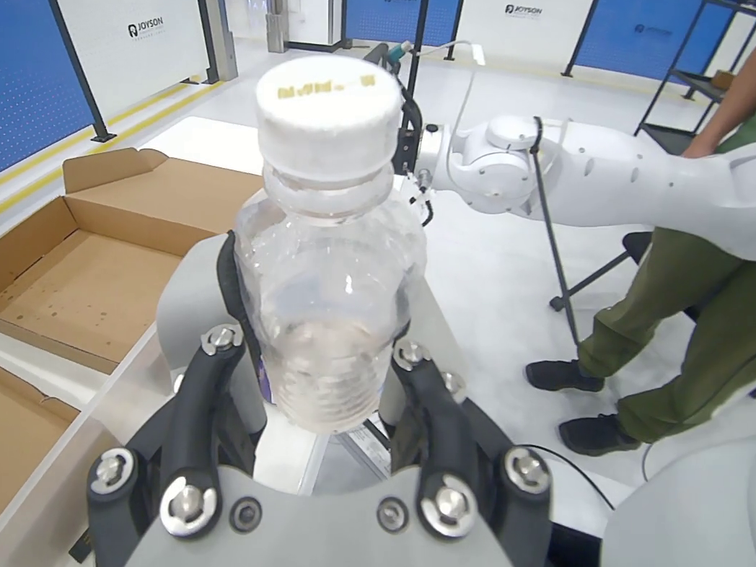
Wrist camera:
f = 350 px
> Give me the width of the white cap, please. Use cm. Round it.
Somewhere near 3 cm.
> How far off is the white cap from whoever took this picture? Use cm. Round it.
Maybe 7 cm.
